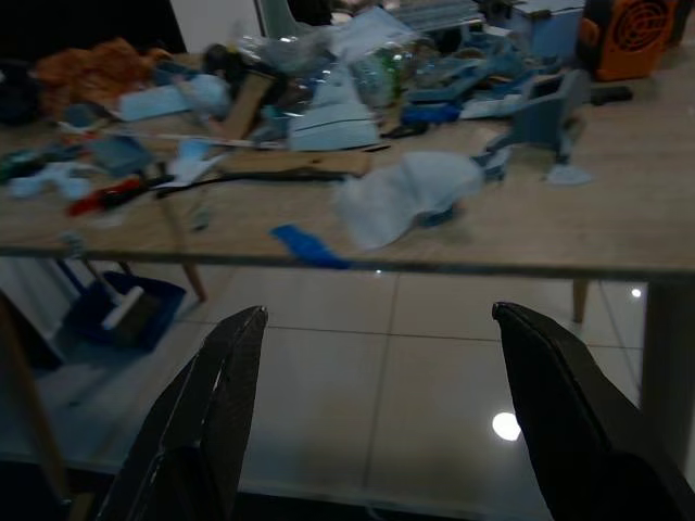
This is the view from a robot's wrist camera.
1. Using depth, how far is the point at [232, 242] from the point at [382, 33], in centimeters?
Estimated: 34.0 centimeters.
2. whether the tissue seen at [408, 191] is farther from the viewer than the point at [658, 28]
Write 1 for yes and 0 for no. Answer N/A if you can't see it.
0
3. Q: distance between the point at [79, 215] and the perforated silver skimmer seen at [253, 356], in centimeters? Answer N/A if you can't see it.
N/A
